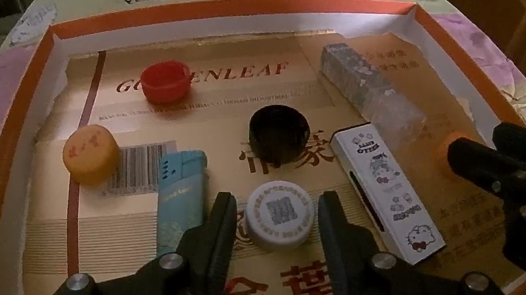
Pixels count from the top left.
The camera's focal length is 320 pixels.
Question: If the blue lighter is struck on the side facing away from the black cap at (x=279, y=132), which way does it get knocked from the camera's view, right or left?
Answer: right

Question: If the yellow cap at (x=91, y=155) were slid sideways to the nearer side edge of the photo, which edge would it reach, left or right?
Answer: left

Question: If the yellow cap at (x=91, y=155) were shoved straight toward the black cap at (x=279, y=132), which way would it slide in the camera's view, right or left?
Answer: right

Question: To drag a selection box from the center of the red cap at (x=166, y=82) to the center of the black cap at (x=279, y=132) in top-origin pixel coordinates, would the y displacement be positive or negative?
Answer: positive

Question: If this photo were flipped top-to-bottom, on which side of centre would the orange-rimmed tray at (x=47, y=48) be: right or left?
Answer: left

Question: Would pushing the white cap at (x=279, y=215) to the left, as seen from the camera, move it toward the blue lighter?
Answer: yes

